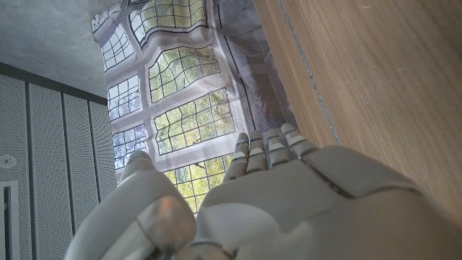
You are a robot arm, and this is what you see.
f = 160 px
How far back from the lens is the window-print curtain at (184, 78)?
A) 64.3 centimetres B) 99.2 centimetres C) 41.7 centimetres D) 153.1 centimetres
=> A) 64.3 centimetres
